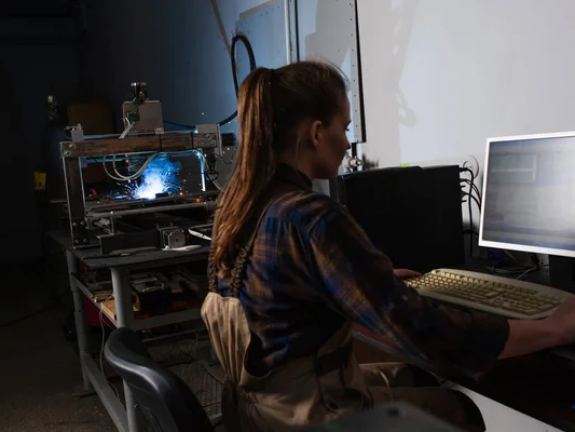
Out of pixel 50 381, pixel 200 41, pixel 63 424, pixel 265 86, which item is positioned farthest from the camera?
pixel 200 41

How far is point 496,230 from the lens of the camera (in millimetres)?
1685

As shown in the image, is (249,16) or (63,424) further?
(249,16)

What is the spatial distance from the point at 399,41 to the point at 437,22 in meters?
0.21

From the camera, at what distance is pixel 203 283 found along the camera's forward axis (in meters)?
2.49

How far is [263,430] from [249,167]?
1.60 ft

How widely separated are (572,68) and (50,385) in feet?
9.40

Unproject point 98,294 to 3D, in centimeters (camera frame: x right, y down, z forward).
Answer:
(-81, 34, 264)

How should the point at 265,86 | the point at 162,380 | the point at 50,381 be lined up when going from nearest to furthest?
1. the point at 162,380
2. the point at 265,86
3. the point at 50,381

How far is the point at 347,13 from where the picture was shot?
2.51 meters

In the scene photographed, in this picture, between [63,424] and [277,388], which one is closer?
[277,388]

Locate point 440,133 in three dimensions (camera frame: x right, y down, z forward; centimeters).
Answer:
(53, -29, 211)

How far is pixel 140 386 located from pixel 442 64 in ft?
5.03

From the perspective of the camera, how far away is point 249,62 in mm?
3396

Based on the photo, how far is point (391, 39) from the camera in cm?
230

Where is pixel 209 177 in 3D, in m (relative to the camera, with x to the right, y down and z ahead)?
(-0.34, -0.17, 2.66)

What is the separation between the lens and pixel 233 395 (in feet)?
3.97

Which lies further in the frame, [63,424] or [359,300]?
[63,424]

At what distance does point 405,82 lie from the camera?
2.25 m

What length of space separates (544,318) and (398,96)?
1.27m

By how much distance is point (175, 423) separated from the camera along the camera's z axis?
3.13 ft

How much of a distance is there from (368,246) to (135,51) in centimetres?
461

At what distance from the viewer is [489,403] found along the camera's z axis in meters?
2.03
